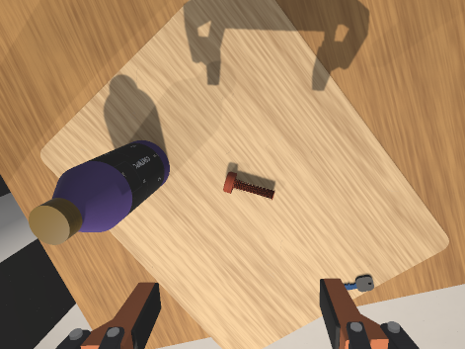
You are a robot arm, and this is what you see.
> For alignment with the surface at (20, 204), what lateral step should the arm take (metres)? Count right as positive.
-0.285
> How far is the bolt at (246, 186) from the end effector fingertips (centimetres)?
16.5
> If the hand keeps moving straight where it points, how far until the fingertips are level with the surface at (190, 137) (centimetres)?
18.5
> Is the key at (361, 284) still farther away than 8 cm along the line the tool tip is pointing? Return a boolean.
True
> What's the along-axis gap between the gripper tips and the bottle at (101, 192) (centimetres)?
8.1
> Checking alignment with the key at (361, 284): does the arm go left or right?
right
